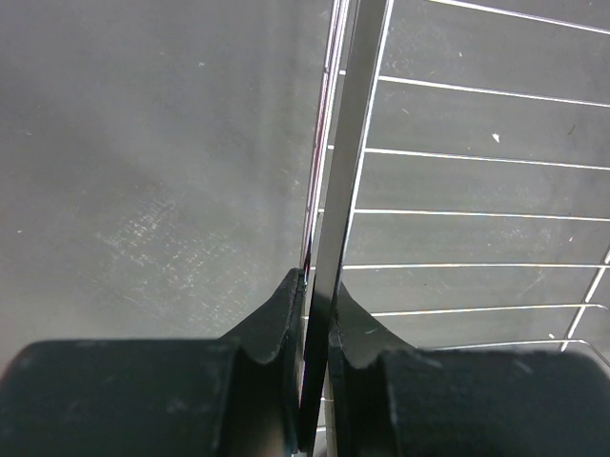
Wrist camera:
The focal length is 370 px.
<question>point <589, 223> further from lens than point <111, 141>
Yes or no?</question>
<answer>Yes.</answer>
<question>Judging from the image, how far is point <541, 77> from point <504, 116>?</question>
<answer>3 centimeters.</answer>
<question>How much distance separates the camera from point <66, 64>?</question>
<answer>14 centimeters.</answer>
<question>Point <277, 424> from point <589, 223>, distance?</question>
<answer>27 centimeters.</answer>
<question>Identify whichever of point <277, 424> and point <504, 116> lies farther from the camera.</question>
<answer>Point <504, 116>.</answer>
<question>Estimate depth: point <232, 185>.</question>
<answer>18 centimeters.</answer>
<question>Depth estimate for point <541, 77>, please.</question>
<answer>19 centimeters.</answer>
